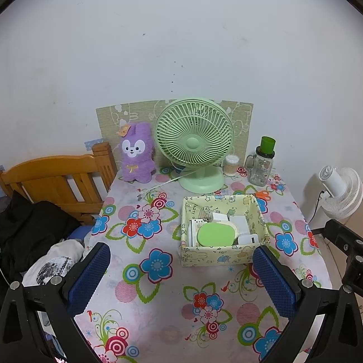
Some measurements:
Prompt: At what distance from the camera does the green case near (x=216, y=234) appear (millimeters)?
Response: About 410mm

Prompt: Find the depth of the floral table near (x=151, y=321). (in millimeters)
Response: About 280mm

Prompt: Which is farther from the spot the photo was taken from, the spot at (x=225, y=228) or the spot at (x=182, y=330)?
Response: The spot at (x=225, y=228)

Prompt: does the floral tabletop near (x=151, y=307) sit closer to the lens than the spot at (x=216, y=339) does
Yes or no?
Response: No

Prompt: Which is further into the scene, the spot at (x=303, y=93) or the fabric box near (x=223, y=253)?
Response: The spot at (x=303, y=93)

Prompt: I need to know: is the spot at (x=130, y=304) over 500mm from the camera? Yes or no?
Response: No

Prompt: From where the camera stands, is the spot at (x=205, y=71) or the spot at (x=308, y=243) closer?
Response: The spot at (x=308, y=243)

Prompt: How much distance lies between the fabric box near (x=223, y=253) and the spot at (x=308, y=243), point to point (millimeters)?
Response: About 325mm

